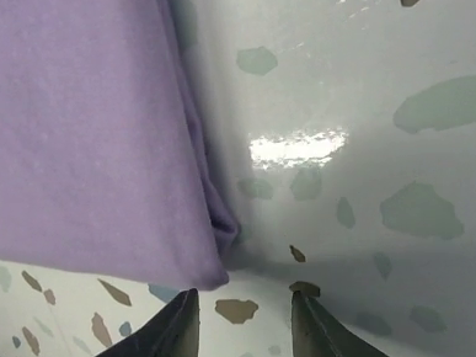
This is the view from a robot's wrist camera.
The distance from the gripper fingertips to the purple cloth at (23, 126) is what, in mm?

99 mm.

